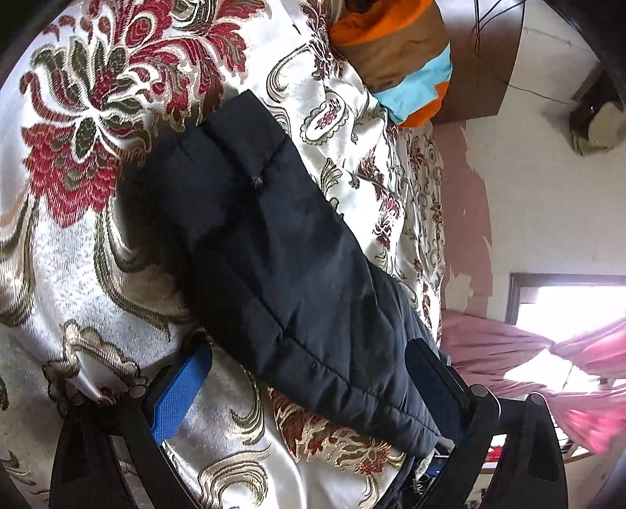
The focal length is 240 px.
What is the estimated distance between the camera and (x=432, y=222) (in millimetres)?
860

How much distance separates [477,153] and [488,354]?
3.594 feet

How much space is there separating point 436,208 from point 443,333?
0.713m

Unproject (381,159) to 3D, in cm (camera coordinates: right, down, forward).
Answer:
(12.5, -19.4, 37.1)

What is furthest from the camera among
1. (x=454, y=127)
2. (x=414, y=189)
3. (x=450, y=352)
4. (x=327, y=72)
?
(x=450, y=352)

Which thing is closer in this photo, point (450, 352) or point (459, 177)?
point (459, 177)

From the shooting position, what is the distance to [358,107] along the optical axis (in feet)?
0.923

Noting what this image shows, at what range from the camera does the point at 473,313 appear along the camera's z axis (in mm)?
1106

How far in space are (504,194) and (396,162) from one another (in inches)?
34.95

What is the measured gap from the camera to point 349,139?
24.8 cm

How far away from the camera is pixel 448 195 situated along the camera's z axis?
106.9 cm

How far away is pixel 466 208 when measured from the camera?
103.5 centimetres

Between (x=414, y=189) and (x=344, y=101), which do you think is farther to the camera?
(x=414, y=189)

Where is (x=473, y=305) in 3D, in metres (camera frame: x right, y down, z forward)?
(0.905, 0.176, 1.102)

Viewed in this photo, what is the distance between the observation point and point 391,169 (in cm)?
45.0

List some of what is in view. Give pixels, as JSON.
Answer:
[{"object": "floral bedspread", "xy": [74, 251]}]

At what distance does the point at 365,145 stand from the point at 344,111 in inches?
3.01

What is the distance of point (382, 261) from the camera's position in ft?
1.060
